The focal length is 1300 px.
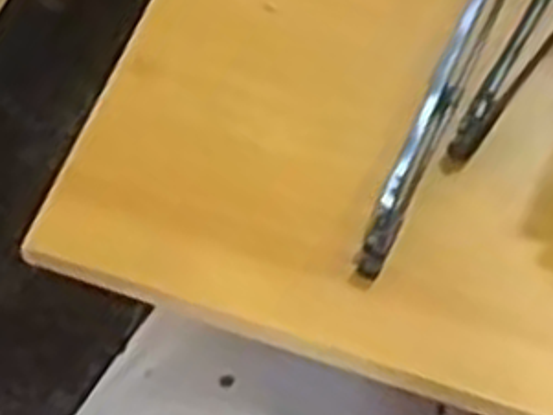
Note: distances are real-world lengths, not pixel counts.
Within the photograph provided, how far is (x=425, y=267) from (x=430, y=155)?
0.155 feet

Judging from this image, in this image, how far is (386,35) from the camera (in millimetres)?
524

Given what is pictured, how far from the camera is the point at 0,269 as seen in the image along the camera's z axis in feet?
3.389

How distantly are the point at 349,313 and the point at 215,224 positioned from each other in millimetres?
59

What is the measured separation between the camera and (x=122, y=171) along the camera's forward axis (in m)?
0.486

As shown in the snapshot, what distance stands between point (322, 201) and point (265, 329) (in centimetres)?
5.7

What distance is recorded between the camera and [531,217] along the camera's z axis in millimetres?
481

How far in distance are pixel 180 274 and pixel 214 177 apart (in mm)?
43

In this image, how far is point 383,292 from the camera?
18.24 inches

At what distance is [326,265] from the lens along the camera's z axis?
1.543 feet

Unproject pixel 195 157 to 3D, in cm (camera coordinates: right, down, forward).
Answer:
(-3.1, -1.9, 49.3)

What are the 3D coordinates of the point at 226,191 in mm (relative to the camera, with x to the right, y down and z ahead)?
(-19, -6, 486)

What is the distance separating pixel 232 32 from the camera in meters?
0.522

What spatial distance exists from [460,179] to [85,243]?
139mm

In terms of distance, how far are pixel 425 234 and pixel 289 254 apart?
4.9cm

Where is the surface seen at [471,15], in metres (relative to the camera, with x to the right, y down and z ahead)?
(0.077, -0.077, 0.528)

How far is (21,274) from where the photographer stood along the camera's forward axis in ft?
3.361

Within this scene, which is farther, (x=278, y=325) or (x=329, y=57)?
(x=329, y=57)

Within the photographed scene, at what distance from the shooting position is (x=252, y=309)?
459 mm
